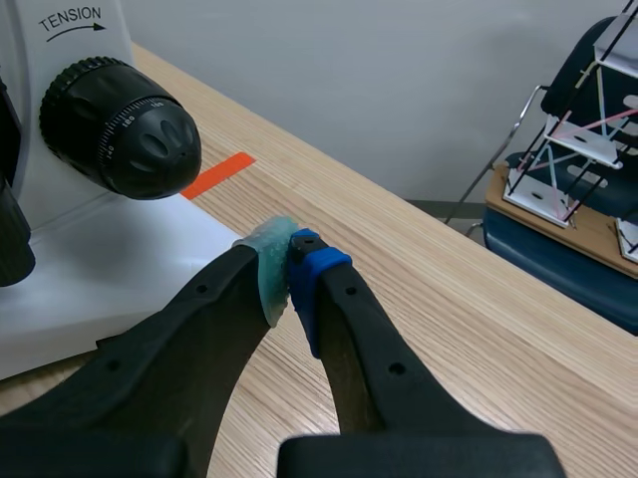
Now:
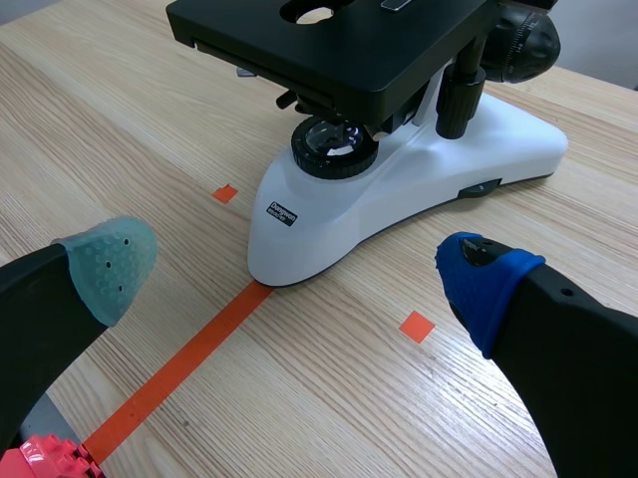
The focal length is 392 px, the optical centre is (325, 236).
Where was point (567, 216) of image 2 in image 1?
[267, 381]
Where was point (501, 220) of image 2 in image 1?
hidden
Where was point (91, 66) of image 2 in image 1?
out of view
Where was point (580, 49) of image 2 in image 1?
[428, 139]
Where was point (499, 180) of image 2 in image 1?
hidden
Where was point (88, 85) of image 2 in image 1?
out of view
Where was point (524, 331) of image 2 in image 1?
on the gripper
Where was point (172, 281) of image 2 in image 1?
out of view
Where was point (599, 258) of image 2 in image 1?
hidden
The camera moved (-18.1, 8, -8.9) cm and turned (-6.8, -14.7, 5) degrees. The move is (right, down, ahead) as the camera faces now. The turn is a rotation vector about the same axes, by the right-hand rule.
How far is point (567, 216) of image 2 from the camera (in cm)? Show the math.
In image 1: (267, 381)
Lens distortion: small
With the camera's turn undone = (267, 381) rotated by (6.8, 14.7, -5) degrees = (379, 330)
Parallax in x = 379 − 567 = -188 px
Pixels from centre = 379 − 325 = 54 px
Depth = (focal length × move right − pixels from centre × move ahead) ÷ parallax = (392 × (-18.1) − 54 × (-8.9)) ÷ (-188) = (-7095.2 − (-480.6)) ÷ (-188) = -6614.6 ÷ (-188) = 35.2 cm
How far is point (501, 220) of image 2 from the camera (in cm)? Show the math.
In image 1: hidden, so can't triangulate
Estimated depth ≈ 34.4 cm
